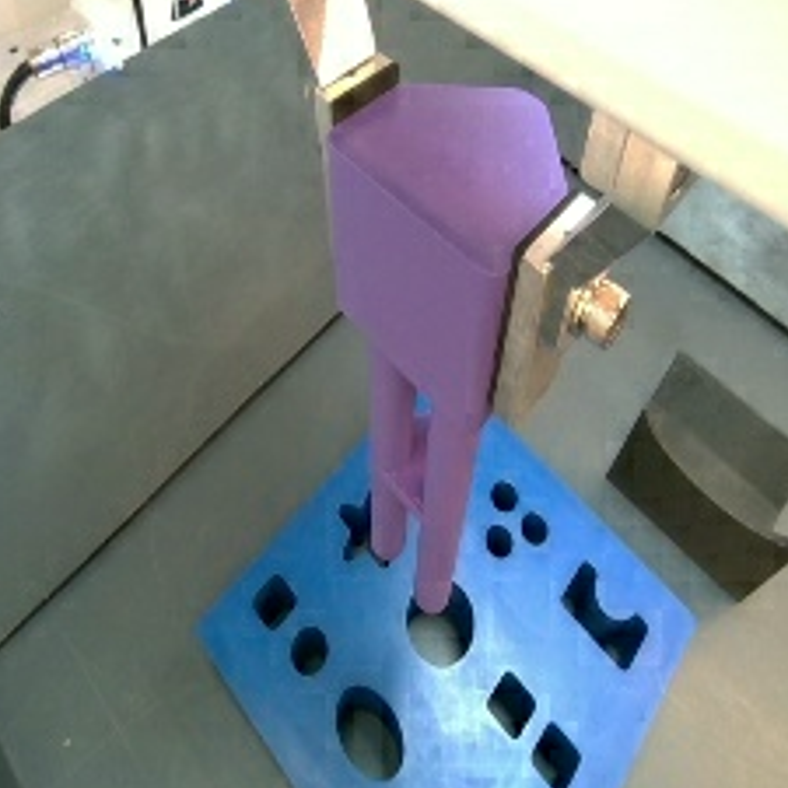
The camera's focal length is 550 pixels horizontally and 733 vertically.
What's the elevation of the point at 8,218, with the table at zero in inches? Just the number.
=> 6.2
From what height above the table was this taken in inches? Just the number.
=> 15.3
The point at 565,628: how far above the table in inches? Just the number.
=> 1.9
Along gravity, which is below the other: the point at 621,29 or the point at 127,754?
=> point at 127,754
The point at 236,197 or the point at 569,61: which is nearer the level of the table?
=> point at 236,197
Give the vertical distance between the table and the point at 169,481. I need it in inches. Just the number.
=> 0.0
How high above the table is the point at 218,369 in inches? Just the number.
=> 1.4
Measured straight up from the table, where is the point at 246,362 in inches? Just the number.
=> 1.0
